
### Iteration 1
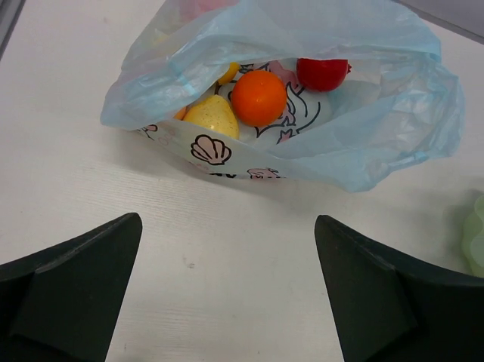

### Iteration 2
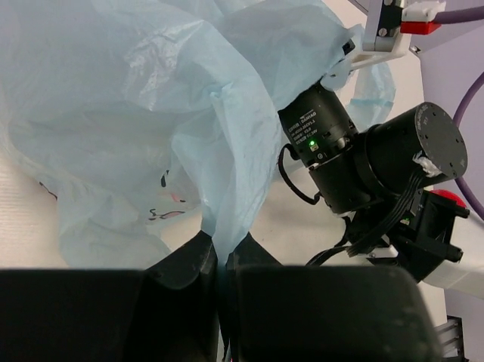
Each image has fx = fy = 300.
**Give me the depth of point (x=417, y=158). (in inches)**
Roughly 8 in.

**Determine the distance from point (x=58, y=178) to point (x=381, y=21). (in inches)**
Roughly 11 in.

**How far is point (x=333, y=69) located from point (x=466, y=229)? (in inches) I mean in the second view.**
Roughly 7 in.

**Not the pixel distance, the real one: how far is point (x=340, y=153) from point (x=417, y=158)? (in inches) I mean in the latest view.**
Roughly 2 in.

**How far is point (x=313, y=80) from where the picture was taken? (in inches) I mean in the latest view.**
Roughly 9 in.

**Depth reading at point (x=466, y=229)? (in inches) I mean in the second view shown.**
Roughly 10 in.

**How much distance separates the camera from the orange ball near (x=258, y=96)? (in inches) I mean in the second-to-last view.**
Roughly 15 in.

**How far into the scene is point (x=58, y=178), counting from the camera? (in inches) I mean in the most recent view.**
Roughly 10 in.

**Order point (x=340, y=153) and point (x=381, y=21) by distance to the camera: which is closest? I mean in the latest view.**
Point (x=381, y=21).

